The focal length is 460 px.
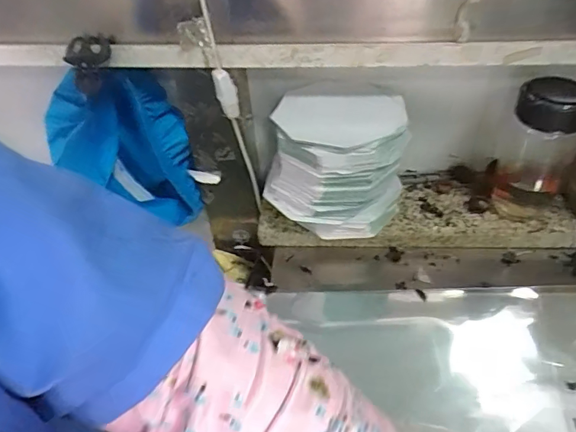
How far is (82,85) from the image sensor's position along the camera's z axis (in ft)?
1.913

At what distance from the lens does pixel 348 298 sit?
573 millimetres

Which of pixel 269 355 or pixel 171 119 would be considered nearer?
pixel 269 355

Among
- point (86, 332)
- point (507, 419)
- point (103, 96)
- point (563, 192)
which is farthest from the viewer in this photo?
point (563, 192)

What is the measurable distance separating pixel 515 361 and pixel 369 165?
29.0 cm

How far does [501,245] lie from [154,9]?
1.803 feet

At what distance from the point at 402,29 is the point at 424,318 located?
1.171 feet

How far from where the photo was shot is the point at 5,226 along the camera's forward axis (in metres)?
0.175

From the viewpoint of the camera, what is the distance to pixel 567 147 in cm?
57.0

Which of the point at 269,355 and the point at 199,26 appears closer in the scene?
the point at 269,355

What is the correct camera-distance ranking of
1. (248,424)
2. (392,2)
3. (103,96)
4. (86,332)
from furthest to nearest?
1. (103,96)
2. (392,2)
3. (248,424)
4. (86,332)

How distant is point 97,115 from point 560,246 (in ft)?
2.196

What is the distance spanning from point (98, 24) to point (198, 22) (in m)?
0.136

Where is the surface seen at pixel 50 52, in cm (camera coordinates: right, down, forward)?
(-29.7, -20.5, 59.8)

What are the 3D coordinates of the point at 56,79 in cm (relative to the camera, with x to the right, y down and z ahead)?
(-30.5, -18.0, 63.0)

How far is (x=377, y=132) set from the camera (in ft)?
1.727

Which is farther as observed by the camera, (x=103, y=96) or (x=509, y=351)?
(x=103, y=96)

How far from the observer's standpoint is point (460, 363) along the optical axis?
1.788ft

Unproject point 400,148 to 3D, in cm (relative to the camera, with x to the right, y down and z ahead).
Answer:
(13.8, -8.2, 56.2)

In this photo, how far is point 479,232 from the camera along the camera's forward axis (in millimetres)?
624

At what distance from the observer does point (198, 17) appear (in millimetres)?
577

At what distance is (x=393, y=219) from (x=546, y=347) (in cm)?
24.1

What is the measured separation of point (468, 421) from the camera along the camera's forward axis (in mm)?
526
